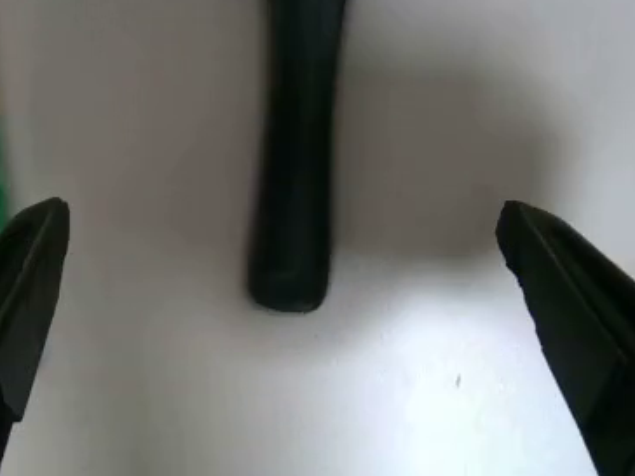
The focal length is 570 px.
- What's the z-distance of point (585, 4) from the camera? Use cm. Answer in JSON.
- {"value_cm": 15.5}
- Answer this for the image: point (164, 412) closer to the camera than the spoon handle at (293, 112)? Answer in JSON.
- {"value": false}
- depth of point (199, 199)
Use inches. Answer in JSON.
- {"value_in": 6.5}
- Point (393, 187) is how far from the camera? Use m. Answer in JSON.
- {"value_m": 0.166}
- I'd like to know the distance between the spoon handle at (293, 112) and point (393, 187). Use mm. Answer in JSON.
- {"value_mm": 37}
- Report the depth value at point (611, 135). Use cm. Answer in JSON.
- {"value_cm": 16.7}
